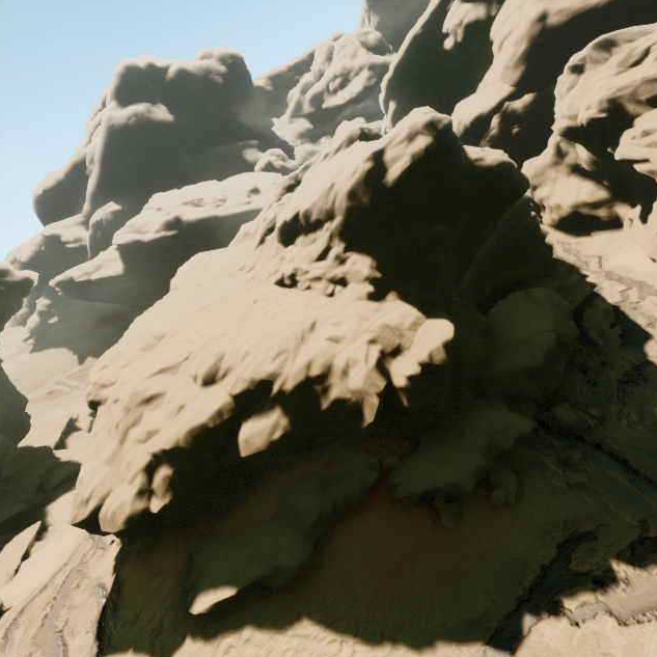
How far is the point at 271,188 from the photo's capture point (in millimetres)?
50766

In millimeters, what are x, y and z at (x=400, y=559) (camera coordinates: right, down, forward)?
(2163, 6995, 10033)

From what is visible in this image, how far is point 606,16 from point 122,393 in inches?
1528

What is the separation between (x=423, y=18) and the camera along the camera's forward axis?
35846 millimetres

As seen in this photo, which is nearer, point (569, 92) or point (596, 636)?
point (596, 636)

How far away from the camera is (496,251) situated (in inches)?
743

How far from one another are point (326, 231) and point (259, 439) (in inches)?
341

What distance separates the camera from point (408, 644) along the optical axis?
863 cm

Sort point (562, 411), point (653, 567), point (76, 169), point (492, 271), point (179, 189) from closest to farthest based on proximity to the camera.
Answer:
1. point (653, 567)
2. point (562, 411)
3. point (492, 271)
4. point (179, 189)
5. point (76, 169)

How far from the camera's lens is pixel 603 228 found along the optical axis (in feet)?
76.2

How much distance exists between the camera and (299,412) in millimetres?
10635

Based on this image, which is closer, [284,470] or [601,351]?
[284,470]

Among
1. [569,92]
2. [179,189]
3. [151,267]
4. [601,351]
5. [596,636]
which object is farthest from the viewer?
[179,189]

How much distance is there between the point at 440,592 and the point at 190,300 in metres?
17.6

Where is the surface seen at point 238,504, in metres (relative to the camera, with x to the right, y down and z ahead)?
(-3.40, 6.64, 12.49)

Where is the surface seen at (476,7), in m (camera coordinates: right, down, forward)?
(13.86, -29.97, 31.10)

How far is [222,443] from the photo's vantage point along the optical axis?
11761 mm

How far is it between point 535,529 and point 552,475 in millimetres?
1911

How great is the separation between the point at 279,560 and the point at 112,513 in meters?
6.22

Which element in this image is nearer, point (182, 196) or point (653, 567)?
point (653, 567)

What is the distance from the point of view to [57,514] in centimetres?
2340

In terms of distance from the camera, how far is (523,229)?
1953 centimetres

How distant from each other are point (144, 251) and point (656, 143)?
4955 centimetres
